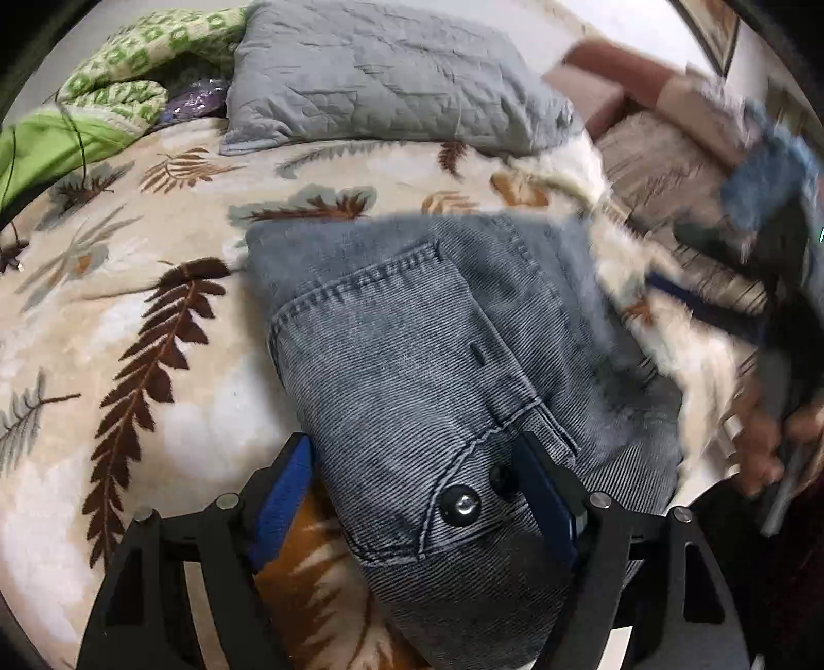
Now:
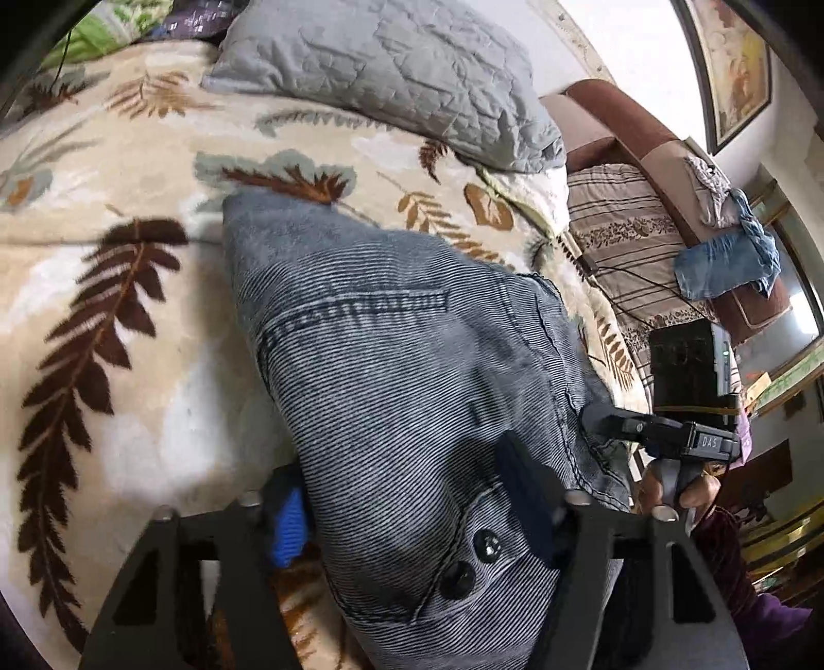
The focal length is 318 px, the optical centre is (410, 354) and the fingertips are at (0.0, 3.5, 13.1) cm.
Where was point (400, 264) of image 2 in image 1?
[387, 241]
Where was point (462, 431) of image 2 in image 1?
[462, 371]
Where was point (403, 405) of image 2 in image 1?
[388, 356]
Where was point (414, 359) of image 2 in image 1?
[400, 316]
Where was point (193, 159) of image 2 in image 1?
[226, 212]
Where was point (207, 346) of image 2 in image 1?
[251, 344]
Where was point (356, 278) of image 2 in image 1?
[338, 267]
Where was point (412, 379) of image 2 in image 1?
[398, 332]
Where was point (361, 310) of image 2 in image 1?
[343, 289]
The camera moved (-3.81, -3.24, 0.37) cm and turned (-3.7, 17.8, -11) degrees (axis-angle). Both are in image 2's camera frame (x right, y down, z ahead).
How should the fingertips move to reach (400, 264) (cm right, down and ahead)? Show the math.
In image 1: (387, 241)
Lens distortion: small
Corrected for the turn = (387, 241) rotated by (3.7, -17.8, 11) degrees = (308, 197)
Shift in x = 308 - 400 = -92 px
Pixels from centre = 308 - 410 = -102 px
Depth = (focal length × move right - pixels from centre × move ahead) / shift = (318 × (-3.81) - (-102) × 0.37) / (-92) = (-1211.58 - (-37.74)) / (-92) = -1173.84 / (-92) = 12.8 cm
Right of the camera = (x - centre x) × depth / focal length = (400 - 410) × 12.8 / 318 = -0.4 cm
Down from the camera = (y - centre y) × depth / focal length = (264 - 354) × 12.8 / 318 = -3.6 cm
From the fingertips = (right, down, depth) - fingertips = (-0.4, -3.6, 12.8) - (0.0, 3.5, 13.1) = (-0.4, -7.1, -0.3) cm
If I closed now, would that point be between the fingertips? no
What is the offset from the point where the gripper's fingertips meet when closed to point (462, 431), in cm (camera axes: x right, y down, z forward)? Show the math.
In image 1: (462, 371)
Lens distortion: small
Corrected for the turn = (462, 371) rotated by (3.7, -17.8, 11) degrees = (361, 350)
Shift in x = 361 - 462 = -101 px
Pixels from centre = 361 - 410 = -49 px
Depth = (focal length × move right - pixels from centre × move ahead) / shift = (318 × (-3.81) - (-49) × 0.37) / (-101) = (-1211.58 - (-18.13)) / (-101) = -1193.45 / (-101) = 11.8 cm
Right of the camera = (x - centre x) × depth / focal length = (462 - 410) × 11.8 / 318 = 1.9 cm
Down from the camera = (y - centre y) × depth / focal length = (431 - 354) × 11.8 / 318 = 2.9 cm
From the fingertips = (right, down, depth) - fingertips = (1.9, 2.9, 11.8) - (0.0, 3.5, 13.1) = (1.9, -0.6, -1.3) cm
If I closed now, would that point be between the fingertips? maybe
